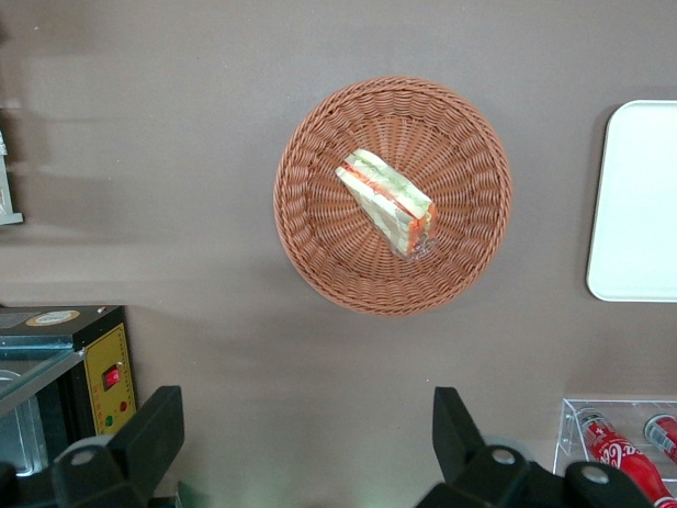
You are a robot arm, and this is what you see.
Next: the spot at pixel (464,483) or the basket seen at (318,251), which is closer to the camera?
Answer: It's the spot at pixel (464,483).
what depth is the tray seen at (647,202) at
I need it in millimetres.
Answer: The depth is 562 mm.
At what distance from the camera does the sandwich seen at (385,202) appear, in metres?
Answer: Close to 0.476 m.
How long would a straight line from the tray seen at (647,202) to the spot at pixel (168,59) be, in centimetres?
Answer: I get 66.4 cm.
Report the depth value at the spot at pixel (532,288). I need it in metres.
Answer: 0.595 m from the camera.
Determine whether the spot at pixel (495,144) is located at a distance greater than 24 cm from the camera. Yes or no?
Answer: Yes.
